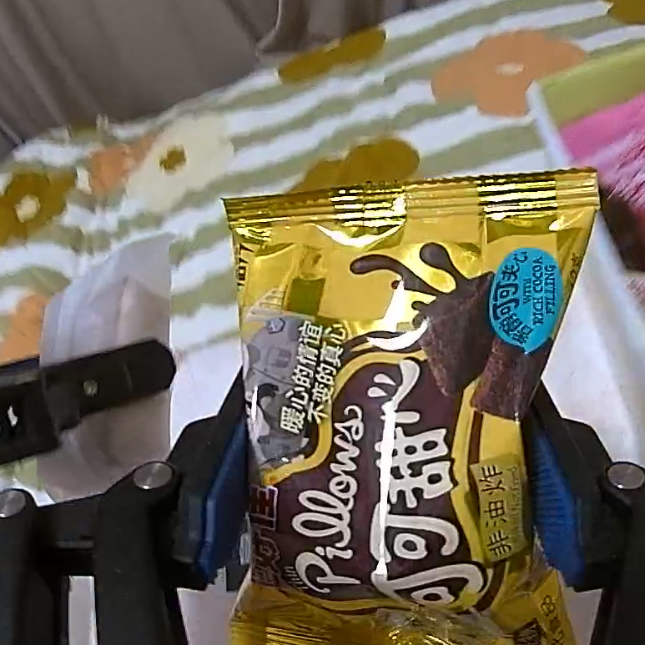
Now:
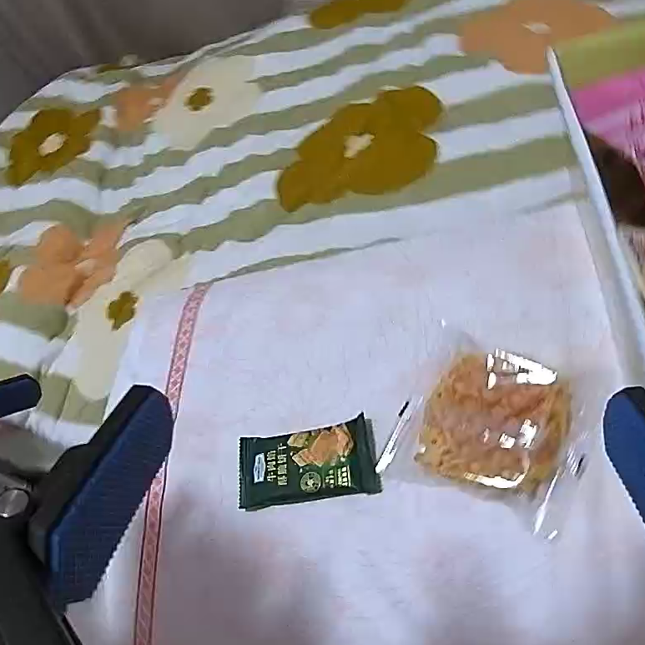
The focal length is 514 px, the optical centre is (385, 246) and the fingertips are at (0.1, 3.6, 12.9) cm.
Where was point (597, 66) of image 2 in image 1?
[585, 98]
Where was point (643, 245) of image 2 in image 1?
out of view
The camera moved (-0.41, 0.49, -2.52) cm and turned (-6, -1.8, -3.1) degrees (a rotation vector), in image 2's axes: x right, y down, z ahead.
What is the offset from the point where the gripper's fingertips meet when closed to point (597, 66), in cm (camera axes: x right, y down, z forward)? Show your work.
In image 1: (585, 98)
Lens distortion: too large to triangulate
Estimated depth ~ 29.9 cm
Right of the camera ~ 13.8 cm
Down from the camera ~ -11.7 cm
Offset = (right, down, depth) - fingertips = (13.8, -11.7, 29.9) - (0.1, 3.6, 12.9) = (13.7, -15.3, 17.0) cm
If I closed now, would that point be between the fingertips? no
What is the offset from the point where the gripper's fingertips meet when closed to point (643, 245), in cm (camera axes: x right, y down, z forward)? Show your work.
In image 1: out of view, so can't triangulate
Estimated depth ~ 27.2 cm
Right of the camera ~ 15.0 cm
Down from the camera ~ 0.0 cm
Offset = (right, down, depth) - fingertips = (15.0, 0.0, 27.2) - (0.1, 3.6, 12.9) = (14.9, -3.6, 14.3) cm
If I closed now, would that point be between the fingertips? no
